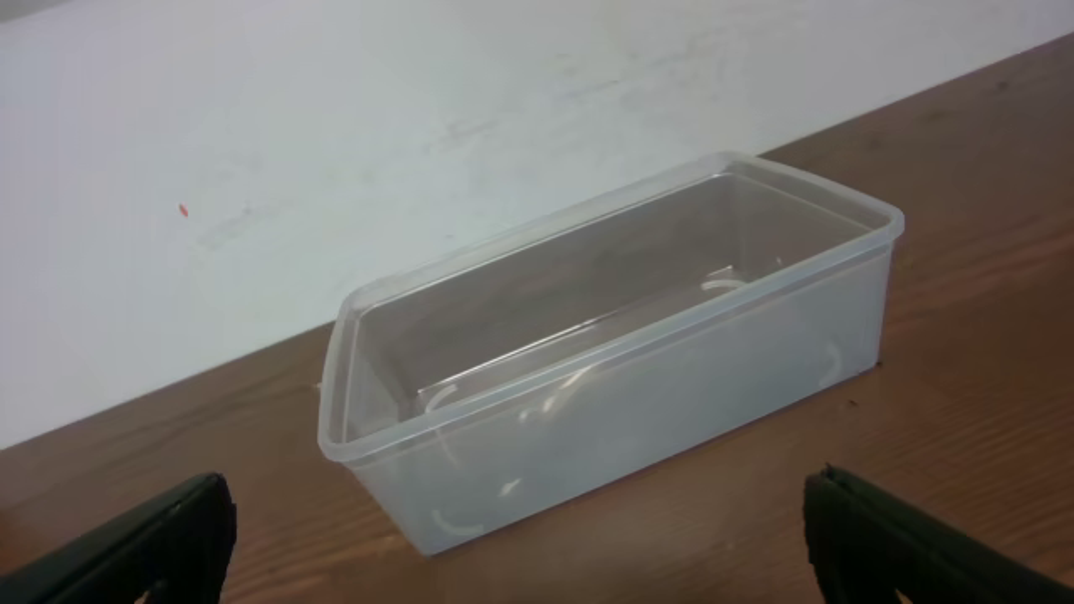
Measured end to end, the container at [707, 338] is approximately 30.2 cm.
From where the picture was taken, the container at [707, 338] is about 27.2 cm away.
